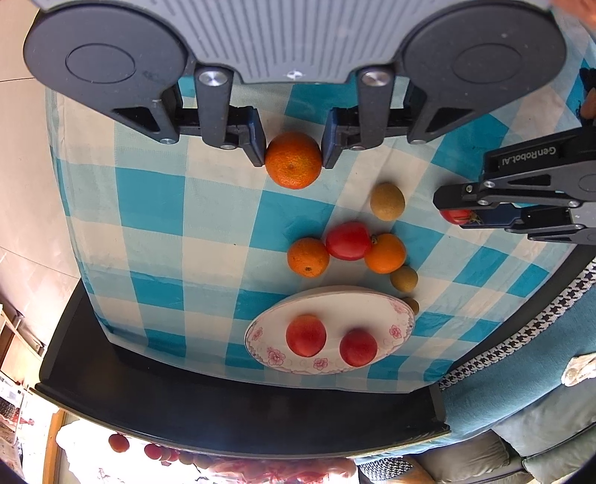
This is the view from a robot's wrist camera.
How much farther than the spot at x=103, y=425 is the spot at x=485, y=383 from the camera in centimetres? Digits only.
11.3

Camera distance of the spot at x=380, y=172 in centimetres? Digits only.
19.1

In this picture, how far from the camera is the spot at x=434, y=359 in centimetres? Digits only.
38.3

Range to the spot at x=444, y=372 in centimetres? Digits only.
39.6

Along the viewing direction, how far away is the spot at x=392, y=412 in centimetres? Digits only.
34.6

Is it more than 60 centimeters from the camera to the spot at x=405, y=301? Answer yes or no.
No

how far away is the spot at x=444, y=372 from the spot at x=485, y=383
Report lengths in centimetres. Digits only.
8.9

